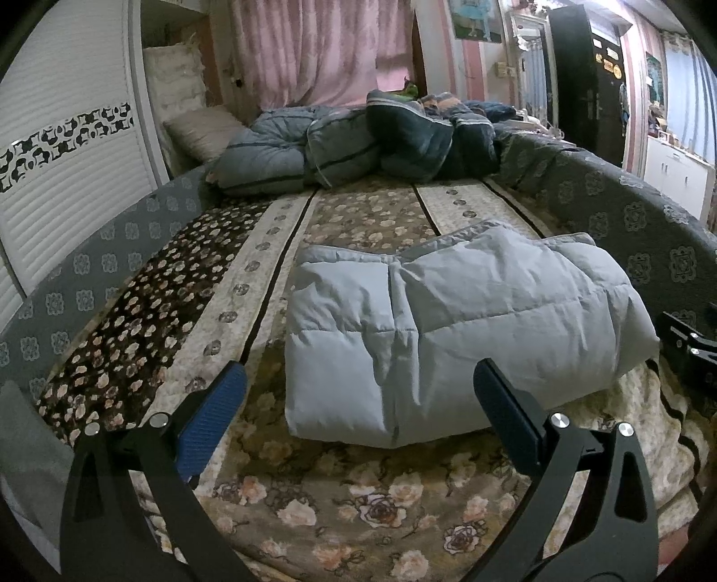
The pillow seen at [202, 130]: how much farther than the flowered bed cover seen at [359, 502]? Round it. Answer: 118 cm.
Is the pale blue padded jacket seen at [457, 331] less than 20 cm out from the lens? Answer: No.
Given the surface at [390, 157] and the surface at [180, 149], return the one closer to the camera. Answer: The surface at [390, 157].
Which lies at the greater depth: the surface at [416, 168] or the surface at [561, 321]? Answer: The surface at [416, 168].
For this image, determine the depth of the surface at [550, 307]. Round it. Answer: 27 cm.
